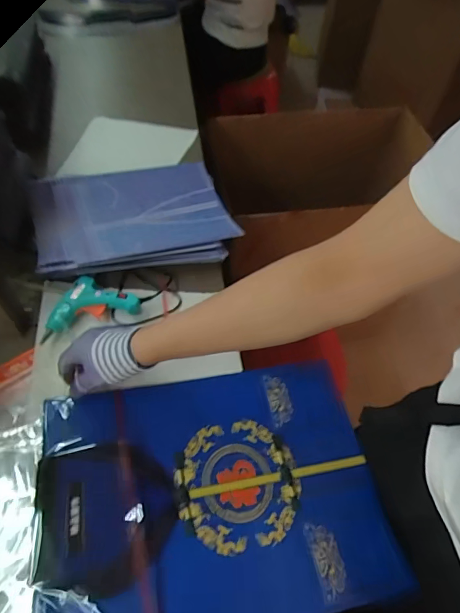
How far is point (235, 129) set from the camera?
1327 millimetres

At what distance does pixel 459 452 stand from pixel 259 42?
7.509 feet

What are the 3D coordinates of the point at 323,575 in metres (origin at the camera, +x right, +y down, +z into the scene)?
(0.100, 0.289, 0.428)

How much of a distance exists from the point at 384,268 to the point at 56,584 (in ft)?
1.355

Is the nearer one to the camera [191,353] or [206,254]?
[191,353]

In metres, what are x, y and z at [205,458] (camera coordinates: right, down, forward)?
(-0.030, 0.187, 0.488)

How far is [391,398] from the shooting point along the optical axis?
0.525m

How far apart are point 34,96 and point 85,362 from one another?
730 millimetres

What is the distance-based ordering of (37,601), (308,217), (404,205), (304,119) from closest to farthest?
(404,205), (37,601), (308,217), (304,119)

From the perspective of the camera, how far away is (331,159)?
158.9cm

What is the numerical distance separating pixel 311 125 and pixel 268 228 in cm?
65.9

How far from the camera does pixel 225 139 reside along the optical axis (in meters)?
1.409

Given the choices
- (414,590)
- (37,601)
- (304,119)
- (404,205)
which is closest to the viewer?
(404,205)

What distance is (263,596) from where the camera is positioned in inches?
16.15

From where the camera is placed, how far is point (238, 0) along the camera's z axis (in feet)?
6.817

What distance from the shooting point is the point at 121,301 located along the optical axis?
603 mm

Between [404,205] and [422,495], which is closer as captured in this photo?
[404,205]

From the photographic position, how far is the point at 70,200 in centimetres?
71.0

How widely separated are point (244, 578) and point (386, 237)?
37.3 centimetres

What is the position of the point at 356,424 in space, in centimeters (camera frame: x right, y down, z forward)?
(17.4, 16.2, 54.8)

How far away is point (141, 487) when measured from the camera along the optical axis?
17.79 inches

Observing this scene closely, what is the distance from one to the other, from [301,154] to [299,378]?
3.845 feet
